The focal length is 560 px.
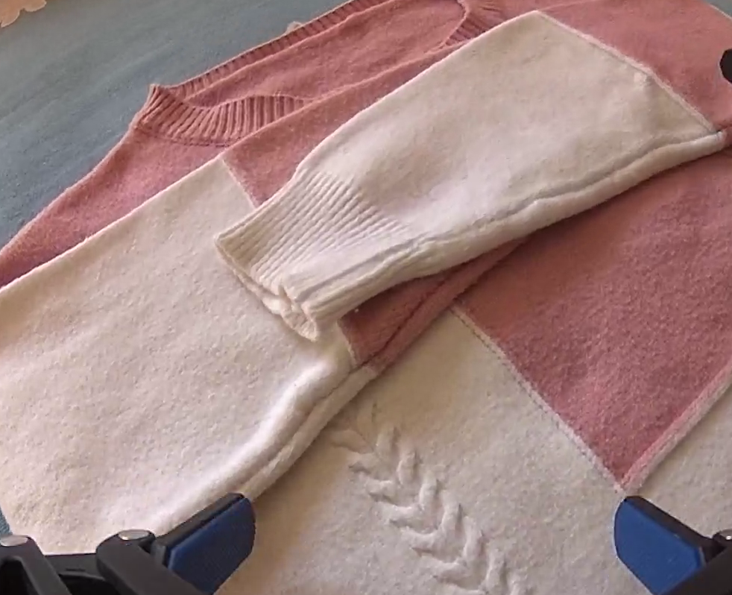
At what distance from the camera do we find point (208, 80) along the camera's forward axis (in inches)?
10.97

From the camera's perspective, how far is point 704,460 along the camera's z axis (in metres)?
0.158

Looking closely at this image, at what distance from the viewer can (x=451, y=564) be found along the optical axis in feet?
0.491

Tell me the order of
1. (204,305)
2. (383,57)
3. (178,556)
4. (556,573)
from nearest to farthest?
(178,556) < (556,573) < (204,305) < (383,57)

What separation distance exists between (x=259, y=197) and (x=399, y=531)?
0.451 feet

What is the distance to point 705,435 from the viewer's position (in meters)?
0.163

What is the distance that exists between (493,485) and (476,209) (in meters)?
0.099

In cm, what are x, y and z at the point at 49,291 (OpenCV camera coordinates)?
(-13.0, -0.6, 20.3)

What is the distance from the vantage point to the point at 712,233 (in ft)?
0.675

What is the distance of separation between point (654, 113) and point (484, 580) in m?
0.219

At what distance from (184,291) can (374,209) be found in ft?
0.253

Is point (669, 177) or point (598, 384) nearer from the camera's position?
point (598, 384)

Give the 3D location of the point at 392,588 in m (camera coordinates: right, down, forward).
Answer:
(0.006, 0.085, 0.148)

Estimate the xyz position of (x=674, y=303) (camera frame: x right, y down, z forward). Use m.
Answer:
(0.117, -0.001, 0.190)

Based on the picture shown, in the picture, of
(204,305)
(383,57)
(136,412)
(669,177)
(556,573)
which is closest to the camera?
(556,573)

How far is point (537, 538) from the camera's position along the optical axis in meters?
0.151

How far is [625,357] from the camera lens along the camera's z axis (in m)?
0.180

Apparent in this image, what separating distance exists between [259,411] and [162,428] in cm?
3.4

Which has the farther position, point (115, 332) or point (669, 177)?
point (669, 177)

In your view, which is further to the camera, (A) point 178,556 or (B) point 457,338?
(B) point 457,338

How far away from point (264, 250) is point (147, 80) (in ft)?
0.556

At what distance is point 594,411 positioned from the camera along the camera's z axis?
0.562 ft

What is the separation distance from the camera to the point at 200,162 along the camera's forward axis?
0.243 meters
